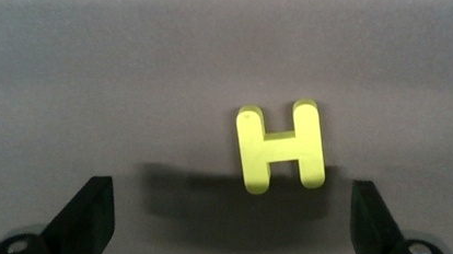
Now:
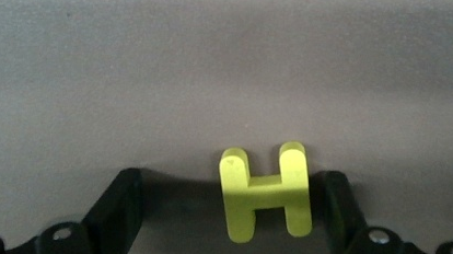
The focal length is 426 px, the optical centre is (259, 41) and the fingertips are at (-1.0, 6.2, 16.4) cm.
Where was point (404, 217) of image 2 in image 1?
[413, 172]
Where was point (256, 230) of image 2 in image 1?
[271, 184]
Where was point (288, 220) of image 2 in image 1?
[302, 173]
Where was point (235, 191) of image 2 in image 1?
[251, 144]
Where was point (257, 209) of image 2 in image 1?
[272, 162]
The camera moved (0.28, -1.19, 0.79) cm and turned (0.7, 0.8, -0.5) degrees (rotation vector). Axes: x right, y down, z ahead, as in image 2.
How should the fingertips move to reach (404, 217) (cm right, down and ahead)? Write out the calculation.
Match in image 1: (413, 172)
Lens distortion: small
Corrected for the turn = (413, 172) rotated by (-0.7, -0.8, 0.5) degrees = (406, 178)
Shift in y = 178 - 217 = -39 px
Pixels from centre = 178 - 41 = 137 px
Depth = (focal length * move down - pixels from centre * move ahead) / shift = (426 * (-1.19) - 137 * 0.79) / (-39) = (-506.94 - 108.23) / (-39) = -615.17 / (-39) = 15.8 cm
Right of the camera = (x - centre x) * depth / focal length = (404 - 259) * 15.8 / 426 = 5.4 cm
Down from the camera = (y - centre y) * depth / focal length = (217 - 41) * 15.8 / 426 = 6.5 cm
Offset = (right, down, depth) - fingertips = (5.4, 6.5, 15.8) - (-1.0, 6.2, 16.4) = (6.4, 0.3, -0.6) cm
Would closing now pinch that exact spot? no
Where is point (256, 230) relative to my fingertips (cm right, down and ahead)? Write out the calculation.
Match in image 1: (271, 184)
Lens distortion: small
Corrected for the turn = (271, 184) rotated by (-0.7, -0.8, 0.5) degrees = (264, 190)
Shift in y = 190 - 230 = -40 px
Pixels from centre = 190 - 41 = 149 px
Depth = (focal length * move down - pixels from centre * move ahead) / shift = (426 * (-1.19) - 149 * 0.79) / (-40) = (-506.94 - 117.71) / (-40) = -624.65 / (-40) = 15.6 cm
Right of the camera = (x - centre x) * depth / focal length = (256 - 259) * 15.6 / 426 = -0.1 cm
Down from the camera = (y - centre y) * depth / focal length = (230 - 41) * 15.6 / 426 = 6.9 cm
Offset = (right, down, depth) - fingertips = (-0.1, 6.9, 15.6) - (-1.0, 6.2, 16.4) = (0.9, 0.7, -0.8) cm
Would closing now pinch that exact spot? yes
